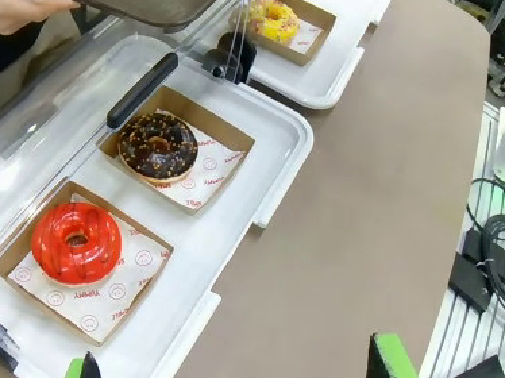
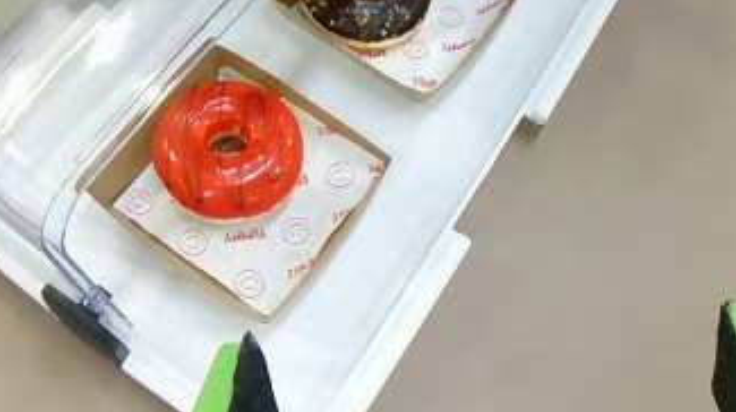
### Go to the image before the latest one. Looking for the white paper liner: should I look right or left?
left

